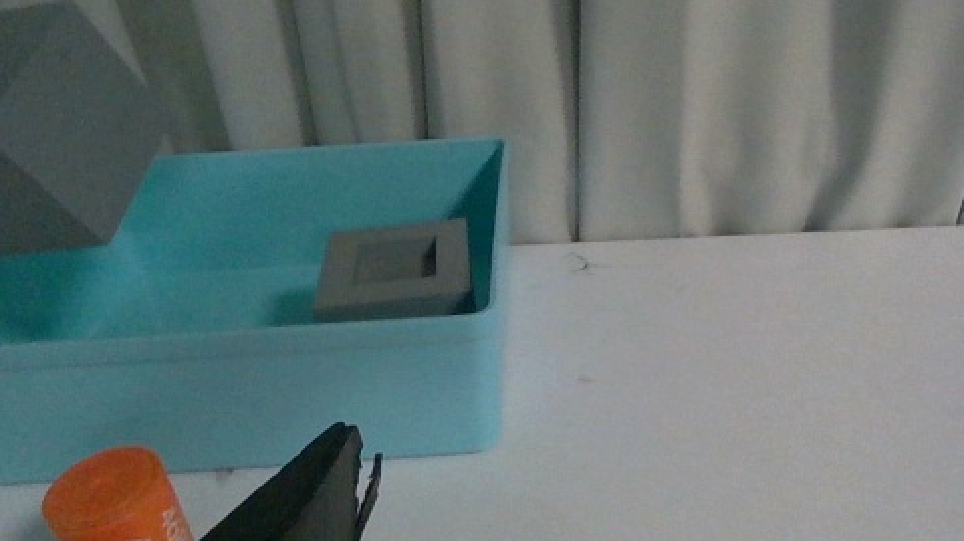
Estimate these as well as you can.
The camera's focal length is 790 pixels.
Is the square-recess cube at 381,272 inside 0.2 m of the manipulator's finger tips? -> No
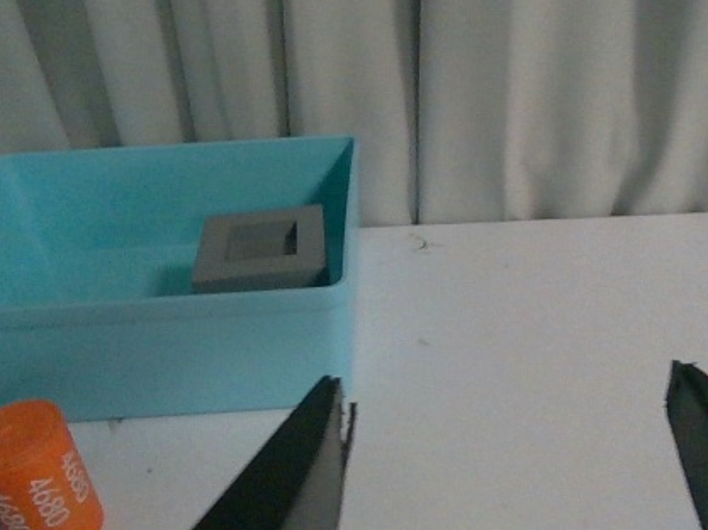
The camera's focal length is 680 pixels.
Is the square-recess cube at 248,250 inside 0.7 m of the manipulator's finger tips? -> Yes
